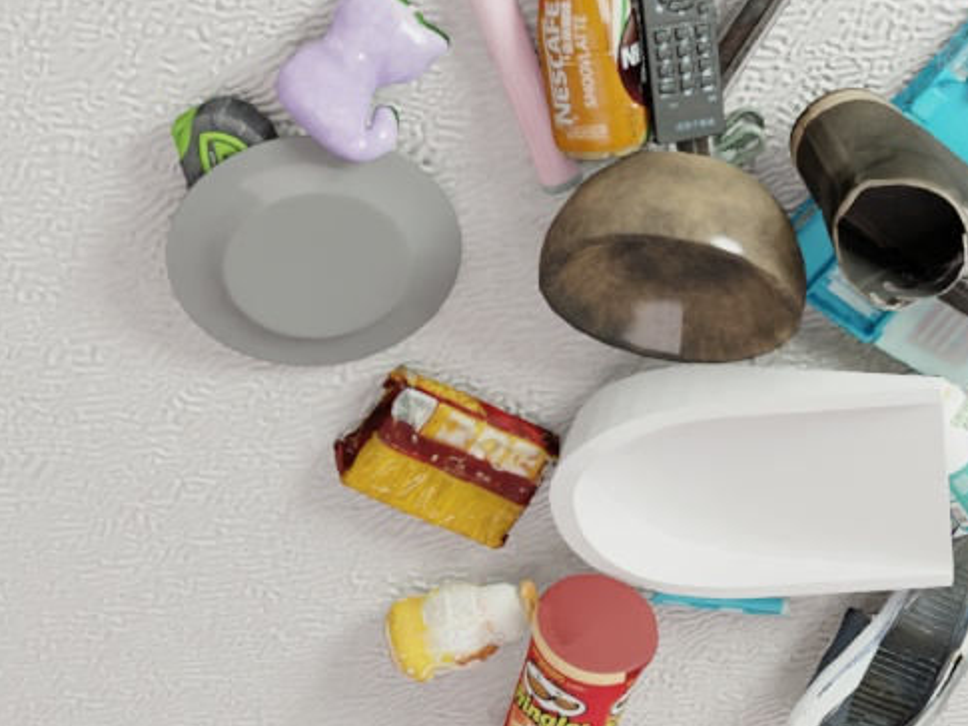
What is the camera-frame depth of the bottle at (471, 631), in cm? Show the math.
Opposite edges: (388, 648), (537, 598)
True size across the line of sight: about 11.1 cm
Size in the image = sqrt((537 - 388)^2 + (648 - 598)^2) = 157 px
Focal length: about 1830 px
Depth = focal length * true size / size in the image = 1830 * 11.1 / 157 = 129.4 cm
